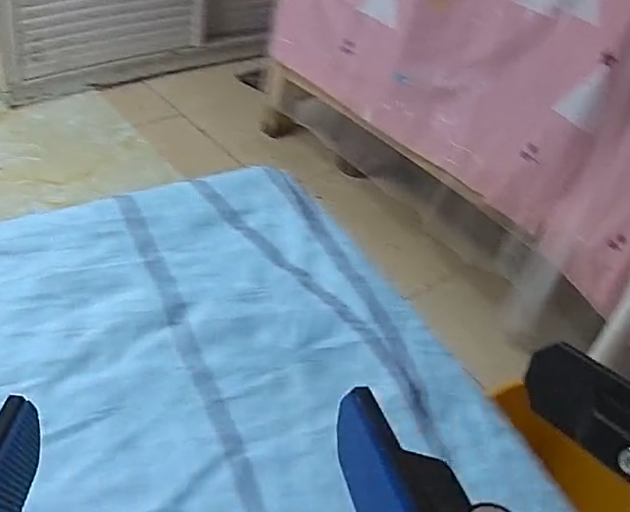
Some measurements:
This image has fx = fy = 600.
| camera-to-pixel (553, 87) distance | 117 cm |
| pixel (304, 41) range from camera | 161 cm |
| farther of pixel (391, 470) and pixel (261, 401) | Pixel (261, 401) |
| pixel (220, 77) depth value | 217 cm |
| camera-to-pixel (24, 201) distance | 145 cm |
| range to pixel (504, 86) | 126 cm |
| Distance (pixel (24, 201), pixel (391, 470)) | 157 cm |
